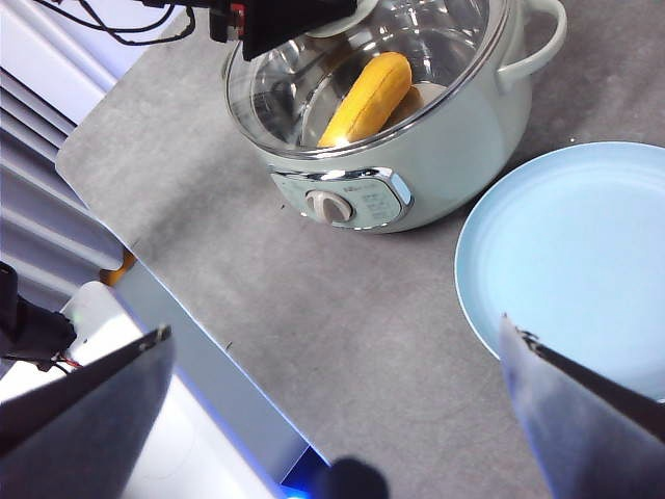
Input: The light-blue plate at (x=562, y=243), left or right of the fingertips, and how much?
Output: The left/right displacement of the light-blue plate at (x=562, y=243) relative to the tool tip is 0.174 metres to the right.
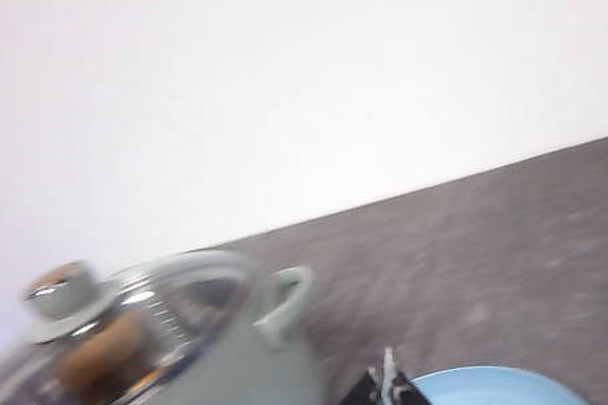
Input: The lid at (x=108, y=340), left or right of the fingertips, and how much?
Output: The left/right displacement of the lid at (x=108, y=340) relative to the tool tip is 0.191 metres to the left.
